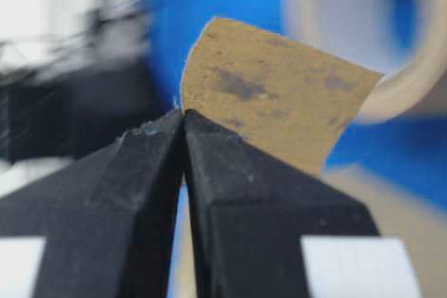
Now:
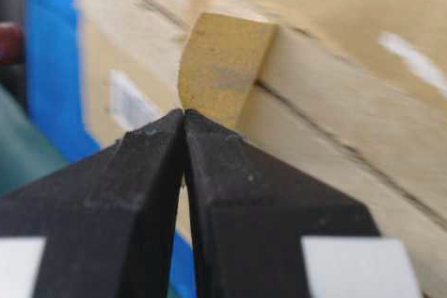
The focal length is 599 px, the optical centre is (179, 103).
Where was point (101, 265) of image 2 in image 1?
on the gripper
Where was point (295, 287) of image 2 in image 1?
on the gripper
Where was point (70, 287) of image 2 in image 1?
on the gripper
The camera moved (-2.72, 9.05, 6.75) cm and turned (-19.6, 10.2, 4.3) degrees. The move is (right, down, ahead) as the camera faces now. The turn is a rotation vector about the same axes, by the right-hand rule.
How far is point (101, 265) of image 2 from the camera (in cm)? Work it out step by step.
Same point in image 1: it moves with the camera, so can't triangulate
Depth: about 6.7 cm
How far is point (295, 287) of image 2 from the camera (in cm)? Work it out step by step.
Same point in image 1: it moves with the camera, so can't triangulate
Depth: about 6.6 cm
